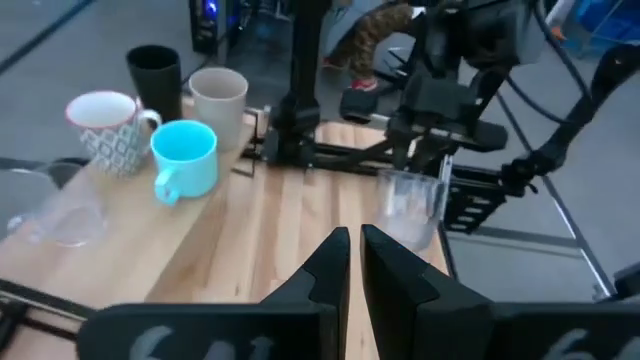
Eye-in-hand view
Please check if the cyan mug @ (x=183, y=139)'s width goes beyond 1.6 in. Yes.
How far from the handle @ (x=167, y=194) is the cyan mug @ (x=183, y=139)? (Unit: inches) Around 3.7 in.
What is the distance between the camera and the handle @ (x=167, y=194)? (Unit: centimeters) Around 44.1 cm.
